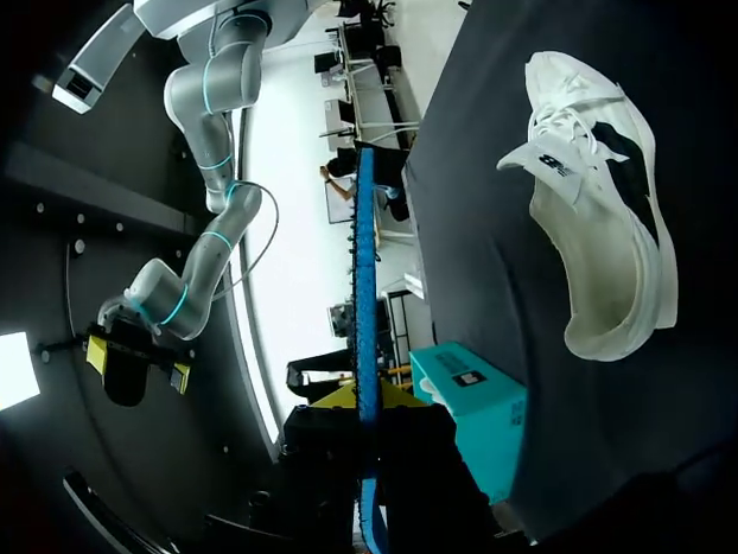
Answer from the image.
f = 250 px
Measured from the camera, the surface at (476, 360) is 0.5m away.
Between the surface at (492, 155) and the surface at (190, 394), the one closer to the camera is the surface at (492, 155).
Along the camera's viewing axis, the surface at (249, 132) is 3.2m out.
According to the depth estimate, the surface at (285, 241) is 3.2m from the camera.
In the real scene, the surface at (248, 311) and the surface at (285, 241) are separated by 1.1m, point to point.
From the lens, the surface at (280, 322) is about 3.2m away.
